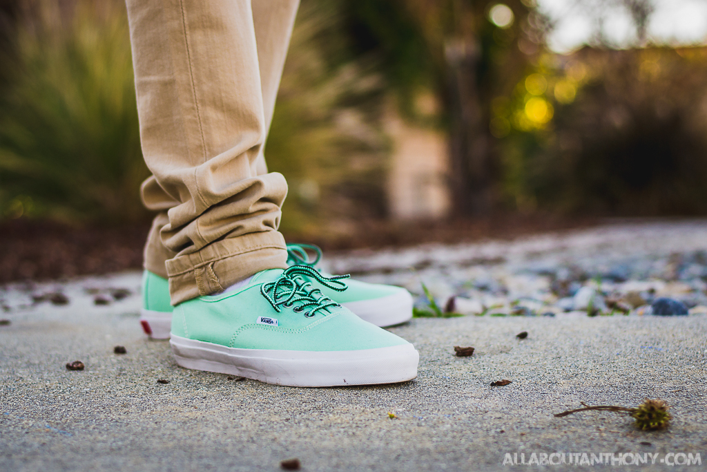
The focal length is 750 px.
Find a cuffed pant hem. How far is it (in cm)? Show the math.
Pixel: (225, 265)
Endpoints: (170, 285), (284, 242)
Span in pixels = √((284 − 170)² + (285 − 242)²) = 122 px
Real span ≈ 15.1 cm
Depth = focal length × real span ÷ span in pixels = 750 × 15.1 ÷ 122 = 92.8 cm
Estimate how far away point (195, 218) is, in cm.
91.8
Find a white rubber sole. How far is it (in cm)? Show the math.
Pixel: (301, 364)
Endpoints: (174, 356), (415, 369)
Span in pixels = √((415 − 174)² + (369 − 356)²) = 241 px
Real span ≈ 26.7 cm
Depth = focal length × real span ÷ span in pixels = 750 × 26.7 ÷ 241 = 83.1 cm
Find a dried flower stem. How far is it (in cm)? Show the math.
Pixel: (640, 414)
Endpoints: (555, 414), (671, 415)
Span in pixels = √((671 − 555)² + (415 − 414)²) = 116 px
Real span ≈ 10.8 cm
Depth = focal length × real span ÷ span in pixels = 750 × 10.8 ÷ 116 = 69.8 cm
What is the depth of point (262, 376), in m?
0.855
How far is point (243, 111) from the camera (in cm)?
92.3
